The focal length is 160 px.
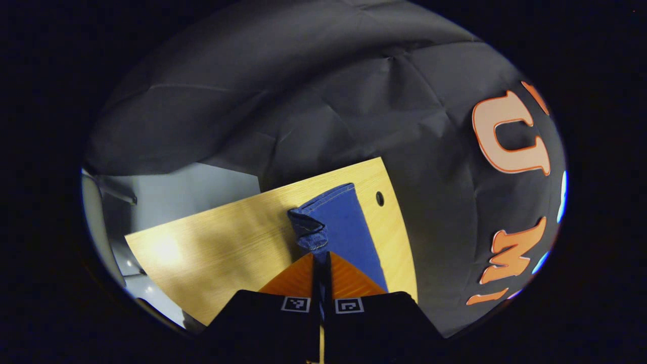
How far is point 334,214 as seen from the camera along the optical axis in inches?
15.25

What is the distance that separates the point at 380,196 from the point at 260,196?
479 millimetres

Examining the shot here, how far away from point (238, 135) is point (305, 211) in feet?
1.82

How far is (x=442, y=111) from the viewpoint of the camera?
0.44 meters

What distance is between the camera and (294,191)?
0.33 meters

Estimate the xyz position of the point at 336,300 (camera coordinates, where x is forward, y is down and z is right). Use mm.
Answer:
(64, 67, 5)

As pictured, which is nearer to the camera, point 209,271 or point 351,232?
point 209,271

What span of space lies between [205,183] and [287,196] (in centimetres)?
81.6

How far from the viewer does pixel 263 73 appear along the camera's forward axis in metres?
0.30

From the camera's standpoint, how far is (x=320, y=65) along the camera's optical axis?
1.228 ft

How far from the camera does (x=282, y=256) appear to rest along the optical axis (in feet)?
0.87

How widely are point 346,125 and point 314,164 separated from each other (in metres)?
0.28

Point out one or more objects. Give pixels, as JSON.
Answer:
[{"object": "bunched cuff", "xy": [310, 229]}]

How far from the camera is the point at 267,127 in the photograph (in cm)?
65.8

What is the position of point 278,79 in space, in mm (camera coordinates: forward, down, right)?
(358, -345, -138)

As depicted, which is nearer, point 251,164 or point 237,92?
point 237,92

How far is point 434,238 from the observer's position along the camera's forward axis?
58.6cm

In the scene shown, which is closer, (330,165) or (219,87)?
(219,87)
